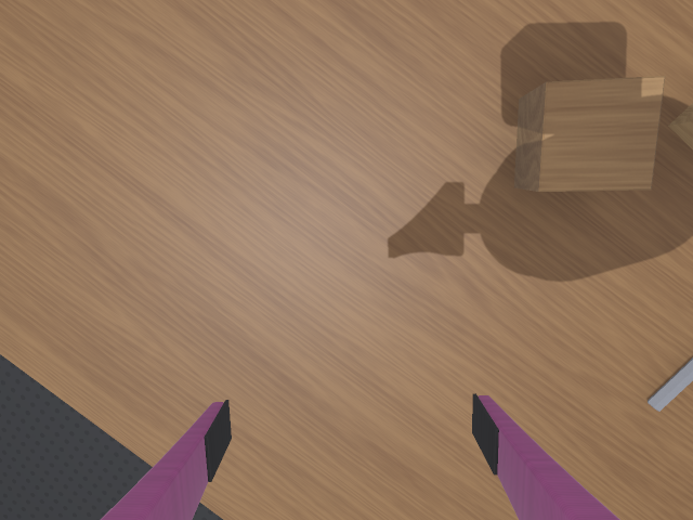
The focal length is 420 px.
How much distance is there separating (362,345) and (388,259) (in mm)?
59

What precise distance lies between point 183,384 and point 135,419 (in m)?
0.05

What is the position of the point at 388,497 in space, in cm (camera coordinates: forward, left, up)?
(29.4, -2.9, -16.5)

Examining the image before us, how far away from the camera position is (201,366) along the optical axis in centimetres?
29.2

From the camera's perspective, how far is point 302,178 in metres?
0.26

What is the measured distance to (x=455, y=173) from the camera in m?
0.24

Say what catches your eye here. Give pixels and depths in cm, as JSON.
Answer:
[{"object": "block", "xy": [589, 134], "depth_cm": 18.6}]

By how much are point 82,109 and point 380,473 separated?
307 millimetres

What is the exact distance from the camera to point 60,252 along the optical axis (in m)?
0.29

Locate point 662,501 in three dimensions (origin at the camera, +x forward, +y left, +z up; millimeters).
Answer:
(267, -199, -152)

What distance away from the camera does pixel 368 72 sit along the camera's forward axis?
0.24 meters

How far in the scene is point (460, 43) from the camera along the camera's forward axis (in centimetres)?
22.9

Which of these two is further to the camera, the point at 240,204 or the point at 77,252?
the point at 77,252

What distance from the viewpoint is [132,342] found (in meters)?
0.30

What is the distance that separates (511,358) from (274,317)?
0.15 m

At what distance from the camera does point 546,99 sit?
0.610ft

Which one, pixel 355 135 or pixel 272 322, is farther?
pixel 272 322
